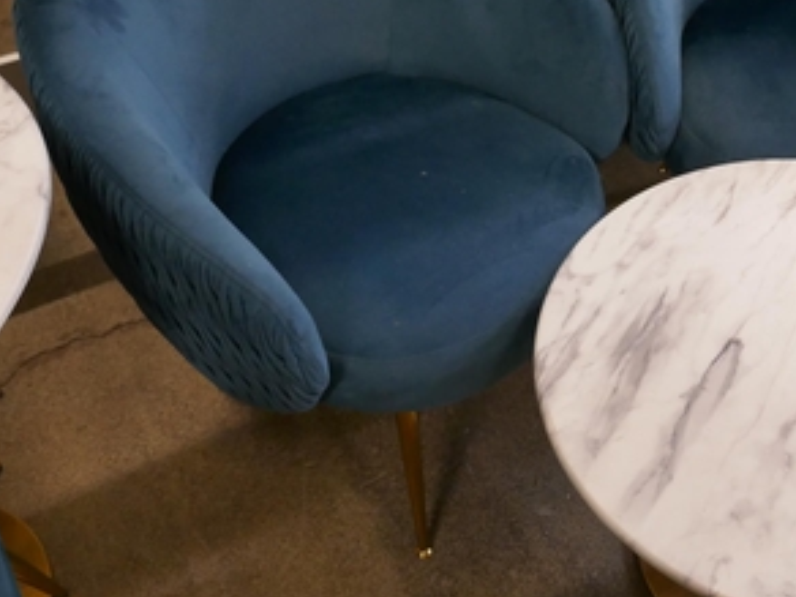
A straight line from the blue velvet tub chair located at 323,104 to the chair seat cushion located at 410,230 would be 0.3m long.
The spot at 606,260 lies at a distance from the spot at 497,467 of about 0.5m.
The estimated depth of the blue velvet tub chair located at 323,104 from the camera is 2.4m.
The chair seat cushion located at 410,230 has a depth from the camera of 2.2m.
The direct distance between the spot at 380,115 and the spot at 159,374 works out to 0.6m.
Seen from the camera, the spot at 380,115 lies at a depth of 2.4m.
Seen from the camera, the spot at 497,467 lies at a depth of 2.5m.
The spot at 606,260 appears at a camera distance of 2.1m.
